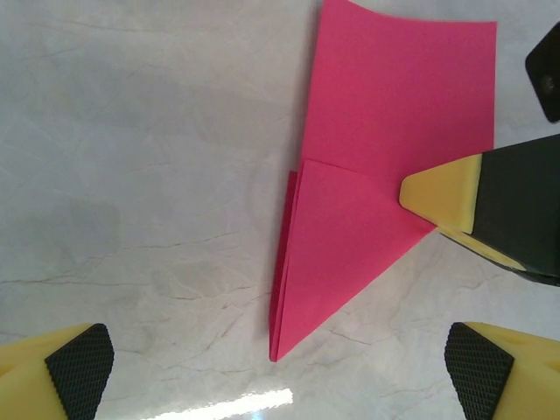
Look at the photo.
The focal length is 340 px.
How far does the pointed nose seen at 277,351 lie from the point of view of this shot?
0.160 meters

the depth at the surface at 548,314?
0.301 meters

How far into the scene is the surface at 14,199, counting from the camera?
0.119 meters

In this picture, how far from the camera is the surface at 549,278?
0.158 meters

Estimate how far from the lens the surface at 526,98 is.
0.302 meters

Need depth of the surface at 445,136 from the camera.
0.203 meters

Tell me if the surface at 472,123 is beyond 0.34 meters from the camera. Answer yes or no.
no

